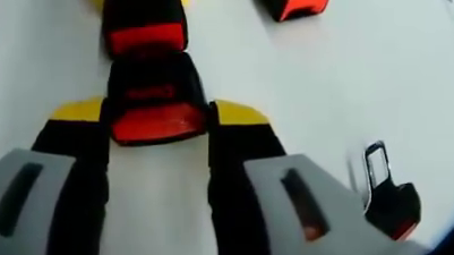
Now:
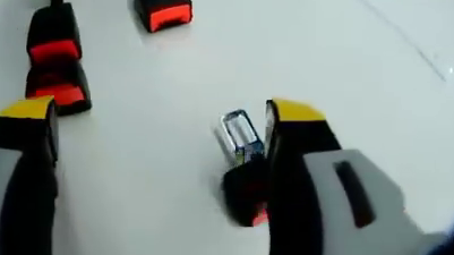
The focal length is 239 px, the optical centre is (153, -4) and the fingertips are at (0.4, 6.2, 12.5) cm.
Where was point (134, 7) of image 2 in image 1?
out of view
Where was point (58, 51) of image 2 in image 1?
[158, 39]
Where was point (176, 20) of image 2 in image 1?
[308, 9]
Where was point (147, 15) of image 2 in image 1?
out of view
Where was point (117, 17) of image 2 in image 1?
out of view
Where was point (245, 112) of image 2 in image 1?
[383, 146]
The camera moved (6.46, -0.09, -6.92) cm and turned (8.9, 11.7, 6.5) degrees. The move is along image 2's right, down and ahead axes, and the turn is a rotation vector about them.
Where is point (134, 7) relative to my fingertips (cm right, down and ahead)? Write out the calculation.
Same point in image 1: out of view, so can't triangulate
Depth ≈ 28.1 cm
Right of the camera = (x − centre x) × depth / focal length = (134 − 153) × 28.1 / 239 = -2.2 cm
Down from the camera = (y − centre y) × depth / focal length = (7 − (-4)) × 28.1 / 239 = 1.3 cm
Offset = (right, down, depth) − fingertips = (-2.2, 1.3, 28.1) − (0.4, 6.2, 12.5) = (-2.6, -4.9, 15.6) cm
Between the fingers? no
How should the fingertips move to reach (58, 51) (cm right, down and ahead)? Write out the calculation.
Same point in image 1: (158, 39)
Lens distortion: too large to triangulate
Depth ≈ 19.8 cm
Right of the camera ≈ -8.5 cm
Down from the camera ≈ 4.9 cm
Offset = (right, down, depth) − fingertips = (-8.5, 4.9, 19.8) − (0.4, 6.2, 12.5) = (-8.9, -1.3, 7.3) cm
Between the fingers? no
